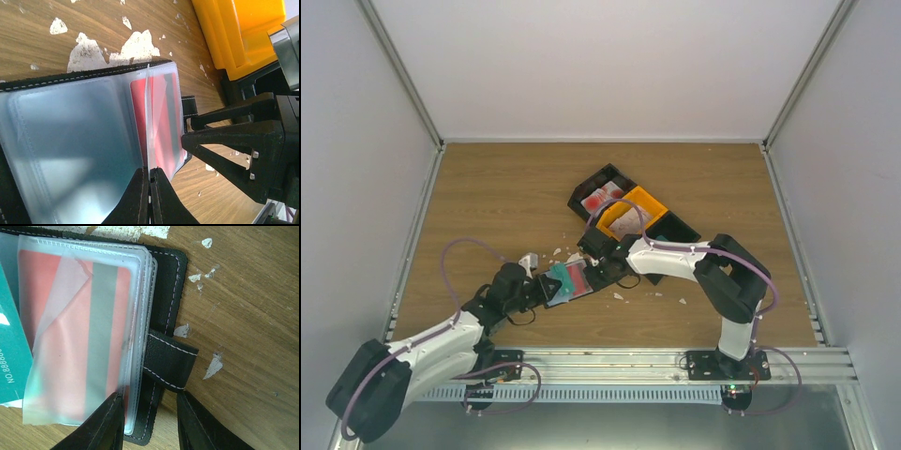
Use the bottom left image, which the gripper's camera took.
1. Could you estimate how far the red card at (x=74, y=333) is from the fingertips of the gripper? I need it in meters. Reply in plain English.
Measured from the fingertips, the red card at (x=74, y=333) is 0.051 metres away.
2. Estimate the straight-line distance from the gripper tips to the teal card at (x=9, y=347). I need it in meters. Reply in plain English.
The teal card at (x=9, y=347) lies roughly 0.074 metres from the fingertips.
